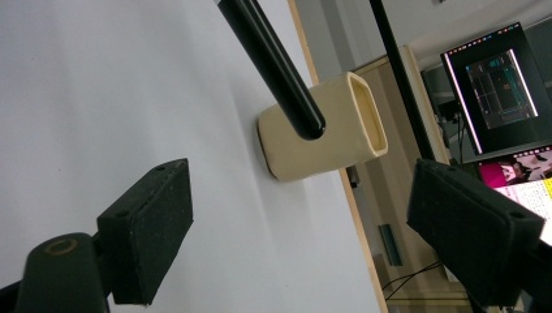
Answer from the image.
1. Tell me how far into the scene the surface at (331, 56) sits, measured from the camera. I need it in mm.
Looks like 1506 mm.
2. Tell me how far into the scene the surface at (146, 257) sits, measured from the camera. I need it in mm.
Looks like 68 mm.
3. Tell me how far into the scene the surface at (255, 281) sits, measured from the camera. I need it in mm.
Looks like 241 mm.
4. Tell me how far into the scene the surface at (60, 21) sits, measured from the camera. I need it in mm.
Looks like 169 mm.
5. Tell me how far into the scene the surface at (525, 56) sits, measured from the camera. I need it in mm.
Looks like 1416 mm.
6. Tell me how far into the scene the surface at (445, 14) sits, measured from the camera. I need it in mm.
Looks like 1209 mm.
